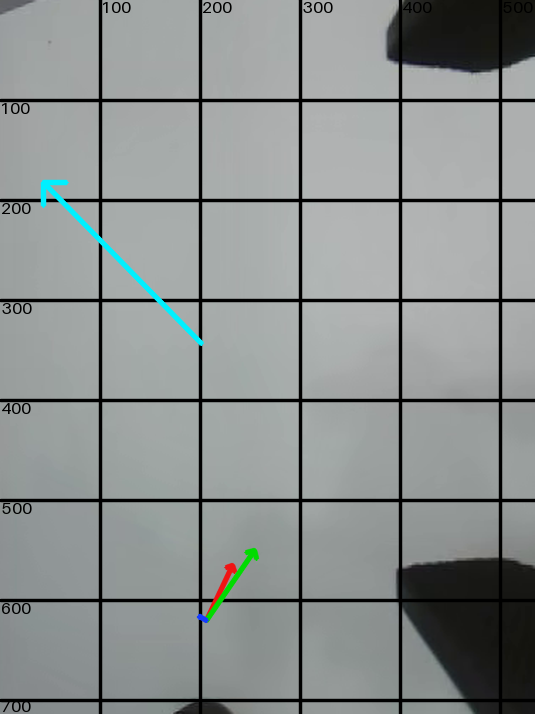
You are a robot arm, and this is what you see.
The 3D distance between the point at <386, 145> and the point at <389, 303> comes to 0.075 meters.
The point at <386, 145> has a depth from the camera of 0.406 meters.
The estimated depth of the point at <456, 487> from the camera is 0.385 meters.
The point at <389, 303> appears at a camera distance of 0.407 meters.
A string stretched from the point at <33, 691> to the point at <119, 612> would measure 0.119 meters.
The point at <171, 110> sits 0.510 meters from the camera.
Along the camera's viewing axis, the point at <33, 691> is 0.614 meters out.
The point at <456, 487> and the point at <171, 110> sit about 0.280 meters from each other.
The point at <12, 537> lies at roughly 0.631 meters from the camera.
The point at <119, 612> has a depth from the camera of 0.551 meters.
